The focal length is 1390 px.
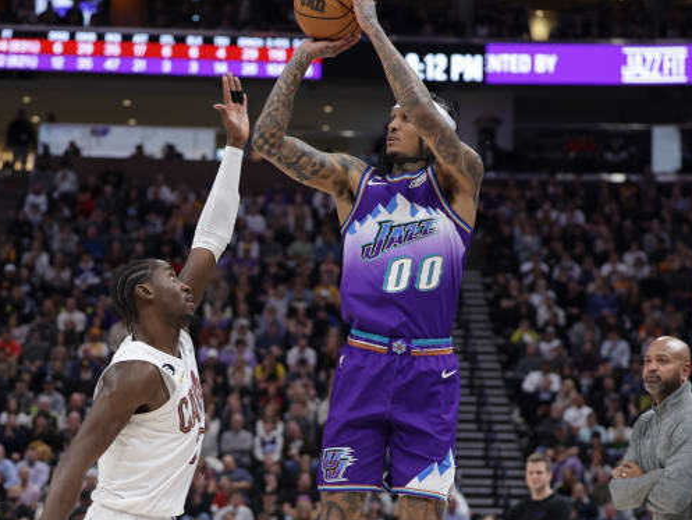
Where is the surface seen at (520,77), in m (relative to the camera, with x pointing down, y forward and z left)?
(-3.36, 25.81, -3.21)

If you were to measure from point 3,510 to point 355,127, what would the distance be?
1664 centimetres

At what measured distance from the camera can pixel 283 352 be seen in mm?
19747

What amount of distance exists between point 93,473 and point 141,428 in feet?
38.8

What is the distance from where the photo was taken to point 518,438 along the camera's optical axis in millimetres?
19591

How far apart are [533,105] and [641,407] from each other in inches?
484

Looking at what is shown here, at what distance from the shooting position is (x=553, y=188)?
84.8ft

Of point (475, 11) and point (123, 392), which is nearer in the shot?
point (123, 392)

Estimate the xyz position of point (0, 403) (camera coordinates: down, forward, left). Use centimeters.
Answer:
(189, 1822, 456)

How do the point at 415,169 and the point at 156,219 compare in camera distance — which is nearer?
the point at 415,169

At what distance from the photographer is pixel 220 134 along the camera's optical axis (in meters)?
27.9

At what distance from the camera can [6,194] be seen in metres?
26.2

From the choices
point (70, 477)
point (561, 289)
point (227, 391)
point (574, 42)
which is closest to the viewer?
point (70, 477)

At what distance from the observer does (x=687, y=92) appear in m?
28.2

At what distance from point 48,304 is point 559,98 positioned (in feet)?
45.4

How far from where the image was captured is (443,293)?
234 inches

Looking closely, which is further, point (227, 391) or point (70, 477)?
point (227, 391)

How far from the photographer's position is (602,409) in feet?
62.5

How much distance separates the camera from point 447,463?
19.4ft

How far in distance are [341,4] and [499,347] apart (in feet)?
53.1

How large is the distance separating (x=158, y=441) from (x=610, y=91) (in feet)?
82.5

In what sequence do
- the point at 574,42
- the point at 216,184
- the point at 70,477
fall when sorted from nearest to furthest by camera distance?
the point at 70,477 < the point at 216,184 < the point at 574,42

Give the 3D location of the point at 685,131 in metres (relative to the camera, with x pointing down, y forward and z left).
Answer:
(-2.45, 26.84, -6.48)
